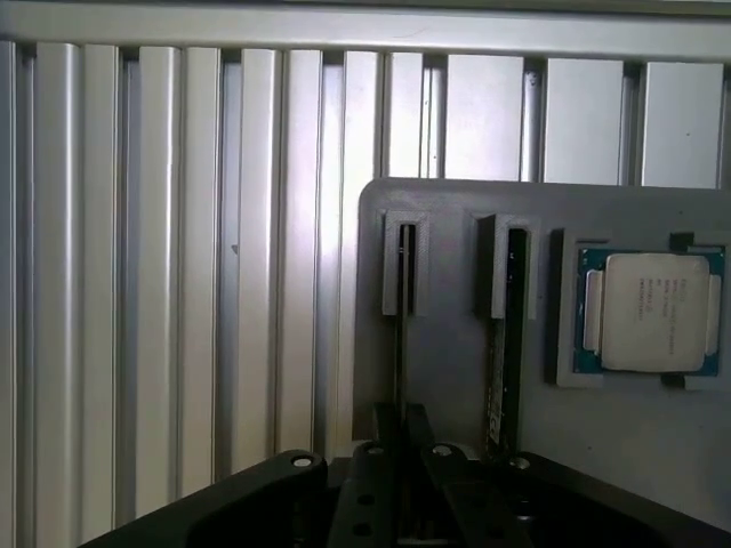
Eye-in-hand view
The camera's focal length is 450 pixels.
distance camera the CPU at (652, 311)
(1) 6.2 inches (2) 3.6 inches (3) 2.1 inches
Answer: (1)
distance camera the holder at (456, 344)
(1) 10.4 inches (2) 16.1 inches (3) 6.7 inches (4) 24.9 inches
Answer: (3)
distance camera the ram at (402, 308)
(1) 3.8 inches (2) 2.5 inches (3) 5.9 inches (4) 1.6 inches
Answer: (3)
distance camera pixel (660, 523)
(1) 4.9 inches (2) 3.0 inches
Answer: (2)
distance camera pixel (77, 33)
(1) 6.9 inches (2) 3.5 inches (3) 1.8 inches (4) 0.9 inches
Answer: (1)
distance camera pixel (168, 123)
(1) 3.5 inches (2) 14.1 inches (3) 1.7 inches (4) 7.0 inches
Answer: (4)
